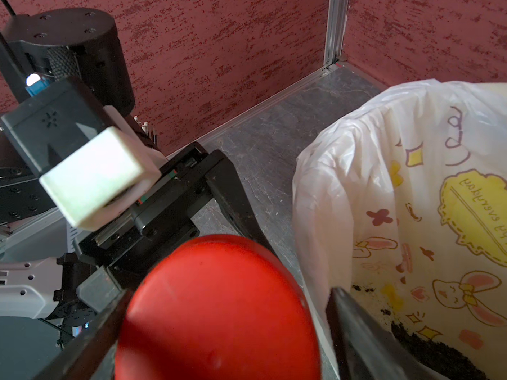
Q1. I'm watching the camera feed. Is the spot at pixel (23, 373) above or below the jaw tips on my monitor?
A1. In the photo, the spot at pixel (23, 373) is below the jaw tips.

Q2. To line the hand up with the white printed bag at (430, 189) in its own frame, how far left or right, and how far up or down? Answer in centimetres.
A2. The in-plane displacement from the gripper axis to the white printed bag at (430, 189) amounts to 19.4 centimetres right and 3.5 centimetres down.

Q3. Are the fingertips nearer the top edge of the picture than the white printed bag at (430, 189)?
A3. No.

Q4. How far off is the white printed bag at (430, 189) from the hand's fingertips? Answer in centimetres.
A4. The white printed bag is located 24.3 centimetres from the end effector's fingertips.

